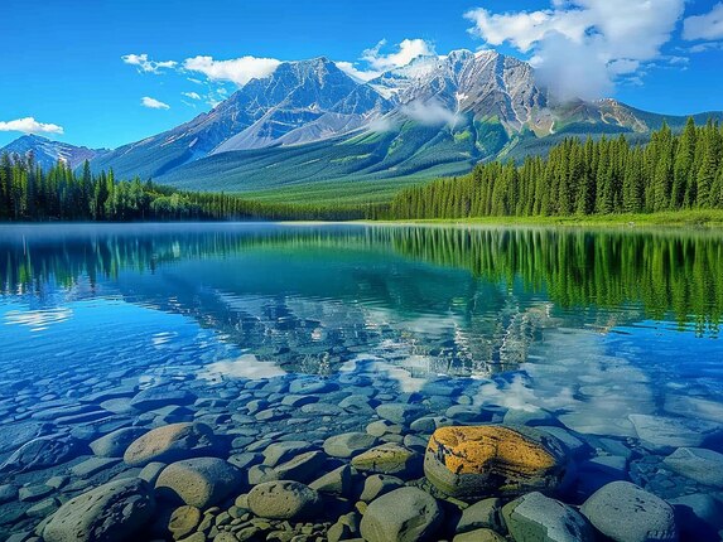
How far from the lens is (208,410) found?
1299cm

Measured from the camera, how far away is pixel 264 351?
61.1 ft

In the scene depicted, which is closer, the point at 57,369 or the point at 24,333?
the point at 57,369

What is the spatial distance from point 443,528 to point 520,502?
1.36 metres

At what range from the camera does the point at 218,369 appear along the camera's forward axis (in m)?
16.3

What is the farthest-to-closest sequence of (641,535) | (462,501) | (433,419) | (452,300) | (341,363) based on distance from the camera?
(452,300)
(341,363)
(433,419)
(462,501)
(641,535)

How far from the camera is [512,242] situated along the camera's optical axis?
74736 millimetres

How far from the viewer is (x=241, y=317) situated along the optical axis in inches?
969

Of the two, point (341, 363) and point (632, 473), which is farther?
point (341, 363)

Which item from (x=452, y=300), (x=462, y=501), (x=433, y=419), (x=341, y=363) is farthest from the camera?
(x=452, y=300)

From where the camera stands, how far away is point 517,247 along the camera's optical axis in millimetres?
64789

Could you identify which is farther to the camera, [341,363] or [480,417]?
[341,363]

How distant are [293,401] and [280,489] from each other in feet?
15.5

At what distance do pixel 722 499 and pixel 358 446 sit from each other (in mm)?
6615

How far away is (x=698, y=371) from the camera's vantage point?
15473mm

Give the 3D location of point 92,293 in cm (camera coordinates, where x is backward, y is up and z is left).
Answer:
(-3181, -137, 1659)

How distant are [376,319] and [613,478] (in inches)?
597

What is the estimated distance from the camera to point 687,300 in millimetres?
26086

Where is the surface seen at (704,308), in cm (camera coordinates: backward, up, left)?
(-2423, -181, -1663)

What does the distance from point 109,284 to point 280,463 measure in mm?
30162

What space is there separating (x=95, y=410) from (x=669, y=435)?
540 inches

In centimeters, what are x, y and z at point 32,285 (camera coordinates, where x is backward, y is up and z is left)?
(-3511, -100, 2237)

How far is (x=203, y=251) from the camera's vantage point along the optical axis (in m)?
66.3
